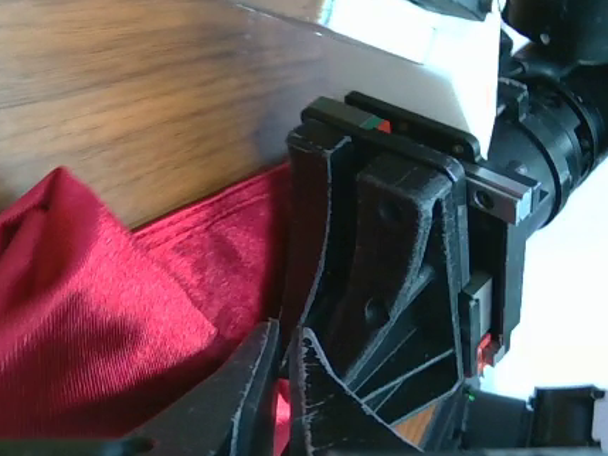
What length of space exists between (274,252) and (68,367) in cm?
9.6

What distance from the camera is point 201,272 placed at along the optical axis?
0.17m

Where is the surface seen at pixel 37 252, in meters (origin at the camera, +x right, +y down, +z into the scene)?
(-0.053, 0.005, 0.110)

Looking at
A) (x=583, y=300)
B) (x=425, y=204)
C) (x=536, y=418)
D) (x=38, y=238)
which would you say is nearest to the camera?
(x=38, y=238)

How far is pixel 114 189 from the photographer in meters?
0.14

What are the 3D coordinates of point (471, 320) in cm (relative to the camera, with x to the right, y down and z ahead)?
(5.4, 3.0, 17.5)

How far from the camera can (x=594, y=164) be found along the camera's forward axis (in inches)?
7.85

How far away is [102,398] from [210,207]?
6.9 cm

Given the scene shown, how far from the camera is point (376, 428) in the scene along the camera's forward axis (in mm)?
82

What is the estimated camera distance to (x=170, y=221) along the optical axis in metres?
0.16

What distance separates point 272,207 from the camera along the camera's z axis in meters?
0.20

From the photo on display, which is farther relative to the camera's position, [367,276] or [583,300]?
[583,300]

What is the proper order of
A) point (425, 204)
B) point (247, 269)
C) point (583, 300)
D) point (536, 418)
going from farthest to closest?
point (583, 300)
point (536, 418)
point (247, 269)
point (425, 204)

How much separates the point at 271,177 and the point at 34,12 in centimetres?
9.8

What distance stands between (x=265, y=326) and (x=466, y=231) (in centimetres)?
6.5

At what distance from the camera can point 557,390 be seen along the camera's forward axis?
495mm

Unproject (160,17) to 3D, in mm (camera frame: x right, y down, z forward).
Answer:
(-38, -55, 147)

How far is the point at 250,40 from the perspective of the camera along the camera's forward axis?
0.18 m

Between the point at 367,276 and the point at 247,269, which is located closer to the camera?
the point at 367,276

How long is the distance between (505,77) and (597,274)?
0.62 metres

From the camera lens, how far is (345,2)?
0.397 ft

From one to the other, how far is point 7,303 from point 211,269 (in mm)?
74

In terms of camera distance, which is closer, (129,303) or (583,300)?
(129,303)
